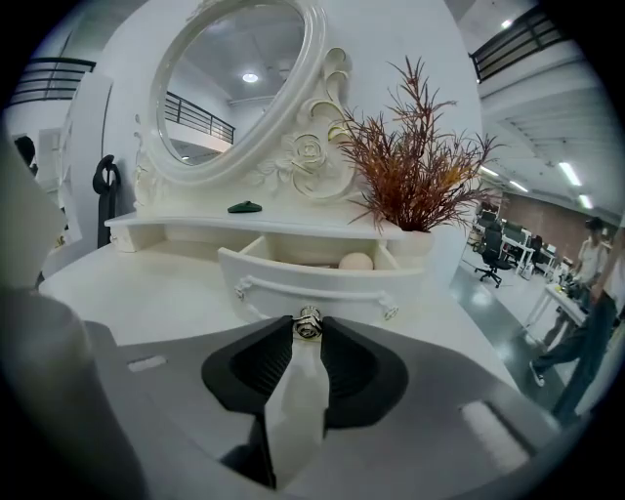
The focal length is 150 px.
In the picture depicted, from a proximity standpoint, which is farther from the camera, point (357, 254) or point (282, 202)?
point (282, 202)

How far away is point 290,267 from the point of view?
0.108 metres

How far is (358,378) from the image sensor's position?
2.42 inches

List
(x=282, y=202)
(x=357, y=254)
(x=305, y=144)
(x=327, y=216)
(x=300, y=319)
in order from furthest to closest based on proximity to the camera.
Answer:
1. (x=282, y=202)
2. (x=305, y=144)
3. (x=327, y=216)
4. (x=357, y=254)
5. (x=300, y=319)

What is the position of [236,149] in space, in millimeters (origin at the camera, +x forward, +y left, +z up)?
(229, 139, 182)

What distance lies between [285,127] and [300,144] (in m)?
0.045

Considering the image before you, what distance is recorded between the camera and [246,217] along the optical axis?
18.5 cm

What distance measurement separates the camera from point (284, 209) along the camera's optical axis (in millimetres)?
230

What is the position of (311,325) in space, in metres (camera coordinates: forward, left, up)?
(0.102, 0.000, -0.059)

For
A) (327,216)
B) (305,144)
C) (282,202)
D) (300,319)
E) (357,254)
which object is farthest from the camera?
(282,202)

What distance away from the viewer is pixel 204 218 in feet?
0.603

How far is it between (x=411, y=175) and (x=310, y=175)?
15.9 cm

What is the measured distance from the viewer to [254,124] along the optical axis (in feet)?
0.690

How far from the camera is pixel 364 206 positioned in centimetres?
23.7

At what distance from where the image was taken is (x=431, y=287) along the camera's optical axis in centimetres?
19.4

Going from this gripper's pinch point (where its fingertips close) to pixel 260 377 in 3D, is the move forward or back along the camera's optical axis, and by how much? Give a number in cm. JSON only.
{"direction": "back", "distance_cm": 4.1}

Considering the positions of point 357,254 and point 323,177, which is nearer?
point 357,254

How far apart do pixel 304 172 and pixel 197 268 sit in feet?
0.820

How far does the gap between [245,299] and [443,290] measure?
282mm

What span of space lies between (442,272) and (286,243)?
0.936 feet

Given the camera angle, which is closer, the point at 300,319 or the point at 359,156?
the point at 300,319

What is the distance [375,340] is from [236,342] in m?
0.073

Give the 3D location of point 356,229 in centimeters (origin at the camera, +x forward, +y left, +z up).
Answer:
(14.8, -4.7, 1.9)

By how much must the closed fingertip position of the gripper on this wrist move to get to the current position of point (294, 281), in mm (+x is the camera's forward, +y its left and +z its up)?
(2, 6, 27)

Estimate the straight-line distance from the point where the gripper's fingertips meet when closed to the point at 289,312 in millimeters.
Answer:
13

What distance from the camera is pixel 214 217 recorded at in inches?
7.25

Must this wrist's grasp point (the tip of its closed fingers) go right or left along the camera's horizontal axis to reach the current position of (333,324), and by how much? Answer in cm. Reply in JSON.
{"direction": "right", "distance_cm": 2.2}
